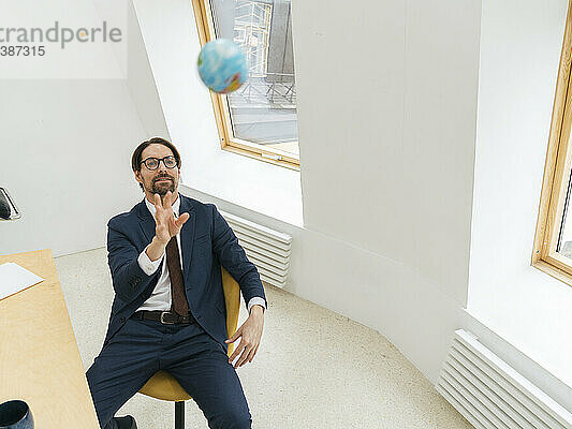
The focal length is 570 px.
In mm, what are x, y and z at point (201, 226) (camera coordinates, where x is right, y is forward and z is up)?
(-340, 2286, -49)

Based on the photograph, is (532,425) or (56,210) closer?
(532,425)

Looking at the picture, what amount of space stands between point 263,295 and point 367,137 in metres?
0.92

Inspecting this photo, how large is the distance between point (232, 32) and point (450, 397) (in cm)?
260

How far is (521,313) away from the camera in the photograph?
7.84 feet

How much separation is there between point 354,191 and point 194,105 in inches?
64.2

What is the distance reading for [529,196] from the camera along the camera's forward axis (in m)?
2.43

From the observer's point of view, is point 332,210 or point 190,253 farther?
point 332,210

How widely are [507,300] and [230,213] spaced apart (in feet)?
6.10

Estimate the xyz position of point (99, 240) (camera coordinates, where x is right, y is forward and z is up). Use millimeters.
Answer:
(-1397, 4270, -197)

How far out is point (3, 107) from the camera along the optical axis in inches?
143

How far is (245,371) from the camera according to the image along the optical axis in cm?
287

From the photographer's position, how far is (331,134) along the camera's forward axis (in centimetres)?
278

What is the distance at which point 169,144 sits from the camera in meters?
2.29

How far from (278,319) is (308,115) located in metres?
1.20

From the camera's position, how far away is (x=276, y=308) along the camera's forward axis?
11.2 feet

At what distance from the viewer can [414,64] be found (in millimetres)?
2229

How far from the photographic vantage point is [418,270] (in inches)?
107

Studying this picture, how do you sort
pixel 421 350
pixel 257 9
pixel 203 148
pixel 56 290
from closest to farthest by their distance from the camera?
pixel 56 290 → pixel 421 350 → pixel 257 9 → pixel 203 148

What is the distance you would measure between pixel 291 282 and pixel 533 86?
72.8 inches

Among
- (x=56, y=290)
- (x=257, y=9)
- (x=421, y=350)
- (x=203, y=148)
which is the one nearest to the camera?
(x=56, y=290)

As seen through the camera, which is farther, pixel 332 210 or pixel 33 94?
pixel 33 94

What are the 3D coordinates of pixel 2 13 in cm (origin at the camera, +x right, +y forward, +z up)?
(-172, 347, 122)
